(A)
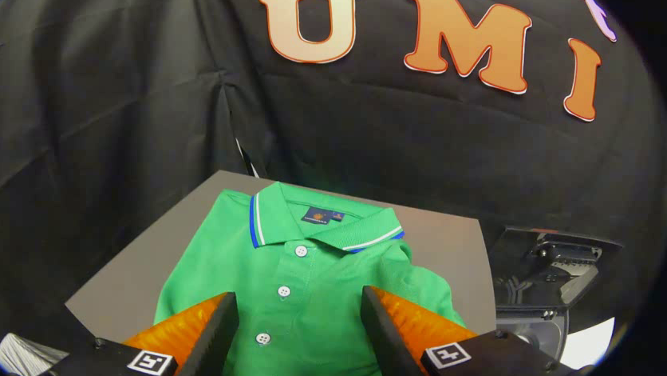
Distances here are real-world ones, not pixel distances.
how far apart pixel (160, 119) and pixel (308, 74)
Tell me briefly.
Close to 44.2 centimetres.
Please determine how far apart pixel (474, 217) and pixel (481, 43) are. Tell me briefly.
65.8 centimetres or so.
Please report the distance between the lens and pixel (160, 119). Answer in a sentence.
I'd estimate 52.8 centimetres.
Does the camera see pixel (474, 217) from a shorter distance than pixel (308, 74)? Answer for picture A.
no
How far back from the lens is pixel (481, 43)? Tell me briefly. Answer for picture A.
48.6 centimetres.
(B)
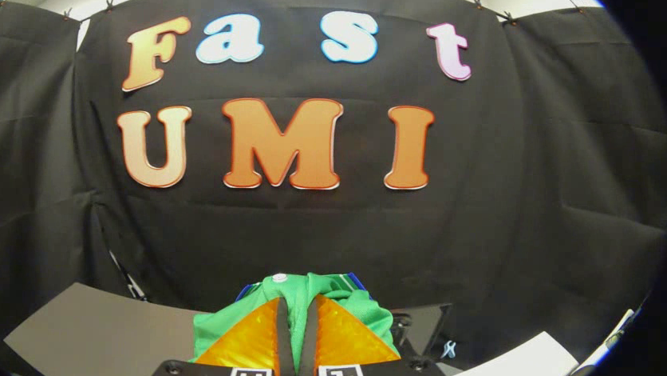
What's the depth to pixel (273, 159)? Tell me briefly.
Around 74.4 centimetres.
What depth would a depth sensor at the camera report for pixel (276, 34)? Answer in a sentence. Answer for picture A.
The depth is 60.4 centimetres.
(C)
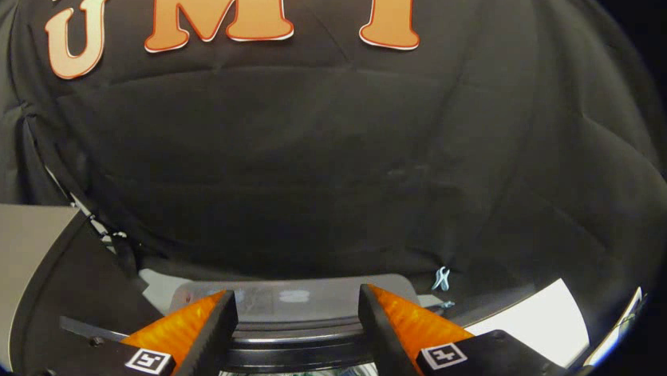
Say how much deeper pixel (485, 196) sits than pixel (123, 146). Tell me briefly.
By about 31.1 centimetres.
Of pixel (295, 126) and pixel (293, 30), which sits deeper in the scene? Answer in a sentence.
That would be pixel (295, 126).
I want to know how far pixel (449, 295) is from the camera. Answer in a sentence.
Pixel (449, 295) sits about 117.0 centimetres away.
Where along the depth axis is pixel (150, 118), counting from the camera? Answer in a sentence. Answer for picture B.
Pixel (150, 118) sits about 63.9 centimetres away.
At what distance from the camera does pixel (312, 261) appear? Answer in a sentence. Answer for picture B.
It's about 84.4 centimetres away.
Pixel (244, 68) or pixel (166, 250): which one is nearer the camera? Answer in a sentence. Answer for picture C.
That's pixel (244, 68).
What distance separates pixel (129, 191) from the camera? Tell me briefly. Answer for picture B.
Maybe 68.7 centimetres.
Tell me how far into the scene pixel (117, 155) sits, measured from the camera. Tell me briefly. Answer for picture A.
Roughly 43.7 centimetres from the viewpoint.
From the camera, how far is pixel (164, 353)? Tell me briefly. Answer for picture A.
Maybe 6.1 centimetres.
